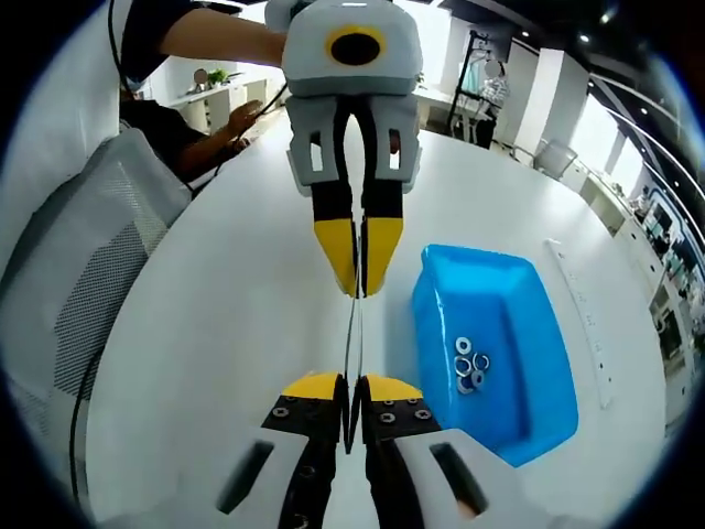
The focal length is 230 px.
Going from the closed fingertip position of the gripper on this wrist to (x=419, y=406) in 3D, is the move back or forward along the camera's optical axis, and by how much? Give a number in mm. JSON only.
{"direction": "back", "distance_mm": 49}

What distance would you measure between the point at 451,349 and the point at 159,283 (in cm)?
26.8

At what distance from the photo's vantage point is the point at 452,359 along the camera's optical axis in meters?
0.121

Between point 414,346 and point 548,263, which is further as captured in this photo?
point 548,263

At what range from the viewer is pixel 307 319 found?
18.1cm

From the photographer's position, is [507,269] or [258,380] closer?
[258,380]

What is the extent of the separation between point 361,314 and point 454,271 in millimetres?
87

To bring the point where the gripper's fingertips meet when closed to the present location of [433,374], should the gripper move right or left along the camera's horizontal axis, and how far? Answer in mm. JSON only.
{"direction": "right", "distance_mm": 48}

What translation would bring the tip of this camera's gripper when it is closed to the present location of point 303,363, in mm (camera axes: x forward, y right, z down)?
(31, -41, 6)

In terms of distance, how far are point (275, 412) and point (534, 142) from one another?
425.9 cm

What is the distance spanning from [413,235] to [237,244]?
7.70 inches

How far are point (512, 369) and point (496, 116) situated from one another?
2533 millimetres

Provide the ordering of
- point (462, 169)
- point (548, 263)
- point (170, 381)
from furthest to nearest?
1. point (462, 169)
2. point (548, 263)
3. point (170, 381)

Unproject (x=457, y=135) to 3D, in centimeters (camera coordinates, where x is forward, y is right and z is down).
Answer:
(183.7, 101.3, -131.5)

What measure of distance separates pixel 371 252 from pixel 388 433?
0.300 feet

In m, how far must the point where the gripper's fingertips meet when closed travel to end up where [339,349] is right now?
0.044

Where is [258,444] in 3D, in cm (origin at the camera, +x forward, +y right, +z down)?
(4.9, -2.8, 5.1)

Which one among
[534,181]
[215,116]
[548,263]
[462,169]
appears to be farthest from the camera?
[215,116]

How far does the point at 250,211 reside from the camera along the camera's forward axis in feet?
0.860

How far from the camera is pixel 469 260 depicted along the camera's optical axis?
178mm

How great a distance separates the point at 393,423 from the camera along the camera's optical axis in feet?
0.218

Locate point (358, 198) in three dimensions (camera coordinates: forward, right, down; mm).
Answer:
(296, 6, -93)

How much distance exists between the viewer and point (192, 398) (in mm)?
122

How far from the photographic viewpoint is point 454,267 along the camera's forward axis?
18.2 cm

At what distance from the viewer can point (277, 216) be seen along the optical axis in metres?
0.258

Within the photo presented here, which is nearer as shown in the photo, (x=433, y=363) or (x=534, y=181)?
(x=433, y=363)

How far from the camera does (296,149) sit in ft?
0.390
